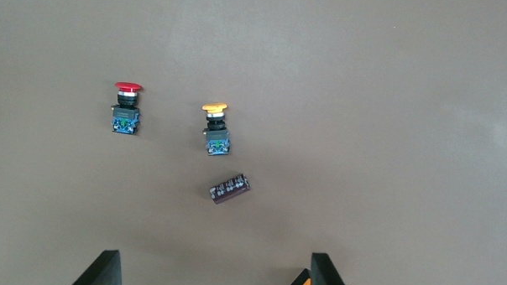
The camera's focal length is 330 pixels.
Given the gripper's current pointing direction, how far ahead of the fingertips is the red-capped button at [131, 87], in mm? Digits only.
348
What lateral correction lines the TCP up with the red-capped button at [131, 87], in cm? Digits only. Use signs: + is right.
-15.3
